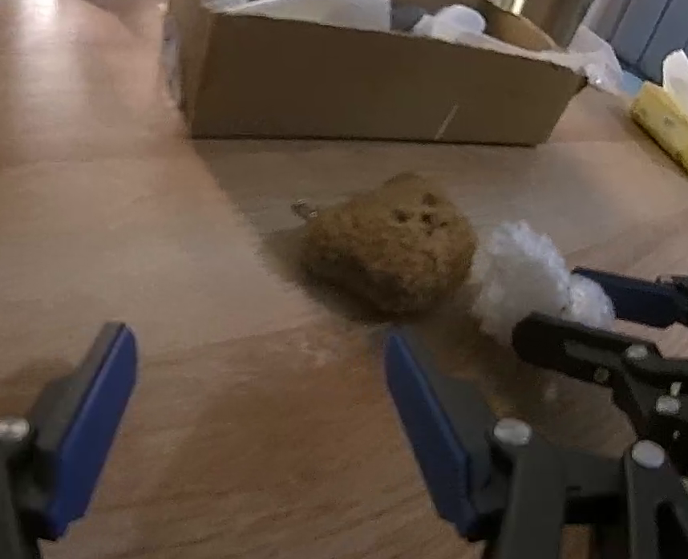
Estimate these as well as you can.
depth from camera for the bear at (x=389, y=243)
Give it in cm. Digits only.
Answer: 17.1
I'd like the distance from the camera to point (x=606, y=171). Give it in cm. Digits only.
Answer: 35.5
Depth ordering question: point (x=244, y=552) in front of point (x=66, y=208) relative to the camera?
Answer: Yep
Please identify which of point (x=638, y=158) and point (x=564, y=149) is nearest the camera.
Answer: point (x=564, y=149)
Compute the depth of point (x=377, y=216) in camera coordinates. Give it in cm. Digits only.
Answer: 17.7
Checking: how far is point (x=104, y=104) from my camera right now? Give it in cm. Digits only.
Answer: 21.0
